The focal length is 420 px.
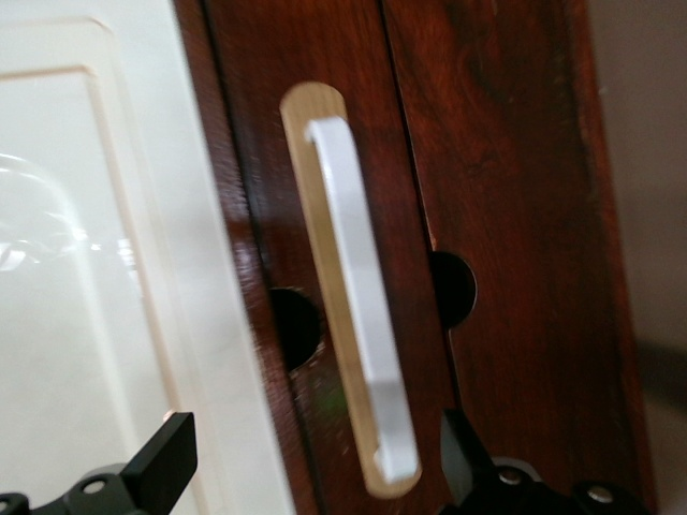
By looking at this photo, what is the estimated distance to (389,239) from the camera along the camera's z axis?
0.682ft

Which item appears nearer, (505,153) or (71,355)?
(71,355)

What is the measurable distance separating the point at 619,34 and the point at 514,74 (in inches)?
2.04

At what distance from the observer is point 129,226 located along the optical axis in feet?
0.617

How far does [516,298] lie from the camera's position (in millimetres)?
221

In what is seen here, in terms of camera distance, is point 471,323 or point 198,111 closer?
point 198,111

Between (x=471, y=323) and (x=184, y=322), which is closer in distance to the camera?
(x=184, y=322)

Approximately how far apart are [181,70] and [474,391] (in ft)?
0.701

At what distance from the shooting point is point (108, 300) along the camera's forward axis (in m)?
0.189

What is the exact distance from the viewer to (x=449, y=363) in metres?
0.218

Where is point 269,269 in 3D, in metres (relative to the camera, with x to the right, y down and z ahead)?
(-0.037, 0.003, 0.200)

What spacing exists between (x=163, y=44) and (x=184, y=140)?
42 mm

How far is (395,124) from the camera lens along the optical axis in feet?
0.672

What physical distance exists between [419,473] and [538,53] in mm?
227

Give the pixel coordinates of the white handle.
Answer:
(360,343)

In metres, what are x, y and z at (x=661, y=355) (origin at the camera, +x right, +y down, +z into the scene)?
(0.169, 0.050, 0.222)

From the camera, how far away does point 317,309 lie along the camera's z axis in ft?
0.674

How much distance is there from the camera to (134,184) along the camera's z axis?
0.613 feet
